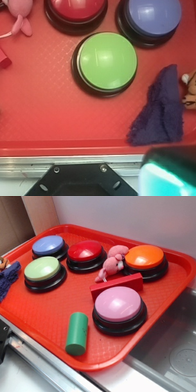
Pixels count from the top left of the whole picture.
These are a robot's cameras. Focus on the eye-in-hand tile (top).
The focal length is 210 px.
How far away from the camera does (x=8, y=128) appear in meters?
0.27

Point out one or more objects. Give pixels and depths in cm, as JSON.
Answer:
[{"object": "purple cloth", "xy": [158, 110], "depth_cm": 29.8}, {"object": "green button", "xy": [108, 62], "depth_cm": 27.1}, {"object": "red tray", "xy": [52, 113], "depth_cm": 28.5}]

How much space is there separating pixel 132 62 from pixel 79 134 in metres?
0.12

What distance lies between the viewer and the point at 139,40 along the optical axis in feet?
1.00

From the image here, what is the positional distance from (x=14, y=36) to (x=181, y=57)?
24.3 centimetres

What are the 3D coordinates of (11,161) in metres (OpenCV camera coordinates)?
(-0.114, 0.085, 0.267)

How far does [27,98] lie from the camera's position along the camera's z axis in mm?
281

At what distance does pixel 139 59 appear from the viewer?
12.41 inches

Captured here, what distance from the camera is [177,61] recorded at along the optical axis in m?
0.33

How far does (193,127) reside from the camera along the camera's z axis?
0.33 m

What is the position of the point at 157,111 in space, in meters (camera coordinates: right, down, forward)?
(0.079, 0.018, 0.298)

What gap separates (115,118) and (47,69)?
4.57 inches

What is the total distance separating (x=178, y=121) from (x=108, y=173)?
0.12m

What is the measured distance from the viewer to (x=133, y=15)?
28.8cm

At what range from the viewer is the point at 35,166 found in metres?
0.27
